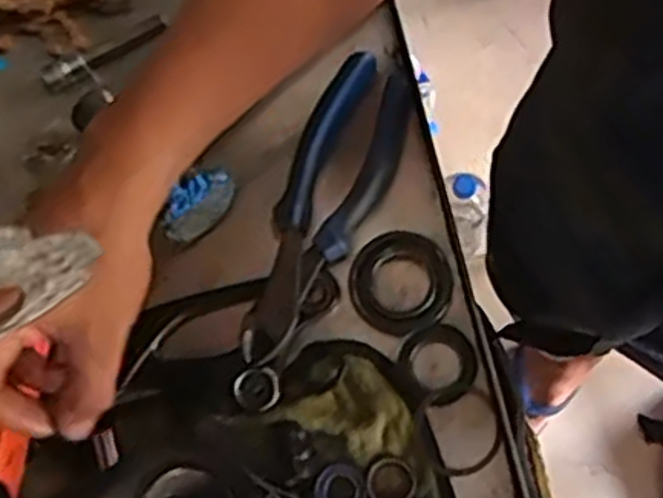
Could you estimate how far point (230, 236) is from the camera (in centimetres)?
55.9

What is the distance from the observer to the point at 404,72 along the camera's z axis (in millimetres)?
549

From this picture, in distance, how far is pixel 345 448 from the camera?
1.694 feet

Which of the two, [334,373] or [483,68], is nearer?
[334,373]

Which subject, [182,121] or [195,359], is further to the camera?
[195,359]

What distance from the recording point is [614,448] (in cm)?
129.2

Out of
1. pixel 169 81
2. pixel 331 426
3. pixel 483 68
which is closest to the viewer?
pixel 169 81

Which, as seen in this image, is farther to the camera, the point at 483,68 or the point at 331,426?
the point at 483,68

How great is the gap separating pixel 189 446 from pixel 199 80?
21.7 cm

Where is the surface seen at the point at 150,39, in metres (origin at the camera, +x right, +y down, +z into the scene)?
(-0.118, -0.138, 0.593)

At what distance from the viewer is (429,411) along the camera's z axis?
51.8cm

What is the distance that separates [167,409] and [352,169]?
0.187 meters

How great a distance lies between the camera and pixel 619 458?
1.287m

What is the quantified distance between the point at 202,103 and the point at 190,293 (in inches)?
6.38

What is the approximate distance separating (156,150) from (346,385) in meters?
0.183

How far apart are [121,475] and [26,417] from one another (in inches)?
3.40

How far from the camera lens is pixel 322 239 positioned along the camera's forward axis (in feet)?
1.710

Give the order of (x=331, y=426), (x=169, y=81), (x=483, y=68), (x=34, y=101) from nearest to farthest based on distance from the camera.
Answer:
(x=169, y=81), (x=331, y=426), (x=34, y=101), (x=483, y=68)

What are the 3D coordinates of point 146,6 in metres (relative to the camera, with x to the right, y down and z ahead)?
(-0.122, -0.160, 0.597)

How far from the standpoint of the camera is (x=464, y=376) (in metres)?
0.515

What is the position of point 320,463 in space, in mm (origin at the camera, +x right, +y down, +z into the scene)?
(-6, 124, 512)

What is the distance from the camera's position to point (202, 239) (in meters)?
0.555

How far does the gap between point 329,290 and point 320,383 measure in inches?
2.27
